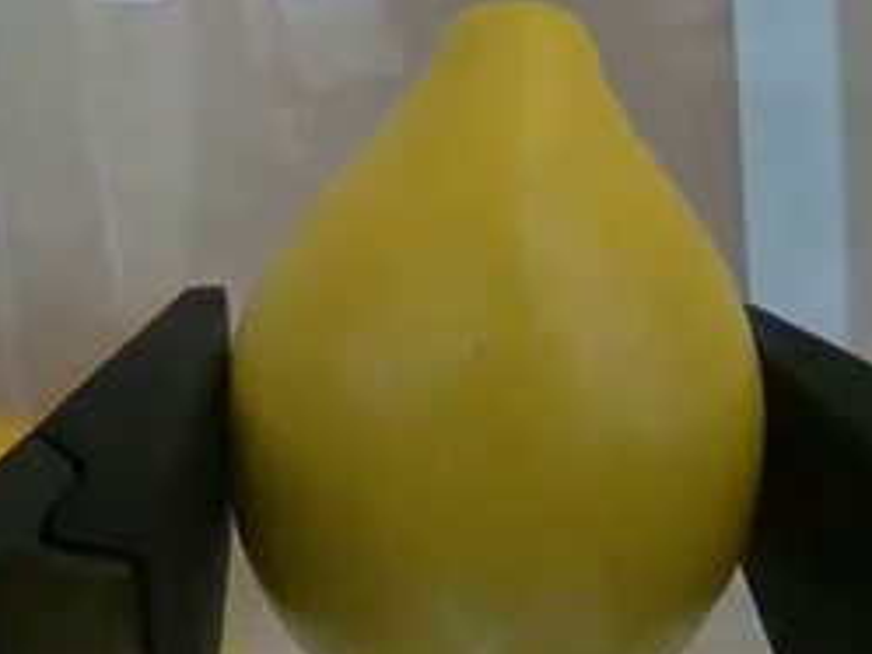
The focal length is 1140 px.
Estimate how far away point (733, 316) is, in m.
0.09
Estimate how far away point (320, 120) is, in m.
0.15
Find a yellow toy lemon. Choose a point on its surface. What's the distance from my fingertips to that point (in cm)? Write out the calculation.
Where the fingertips would meet: at (477, 355), depth: about 10.9 cm
Yellow toy lemon: at (495, 347), depth: about 8.0 cm
Ahead = object depth - fingertip depth = 8.0 - 10.9 = -2.9 cm
Right of the fingertips: about -0.2 cm
Down from the fingertips: about -0.5 cm
Straight-line distance = sqrt(ahead^2 + right^2 + down^2) = sqrt((-2.9)^2 + (-0.2)^2 + (-0.5)^2) = 2.9 cm
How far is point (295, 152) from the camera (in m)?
0.15
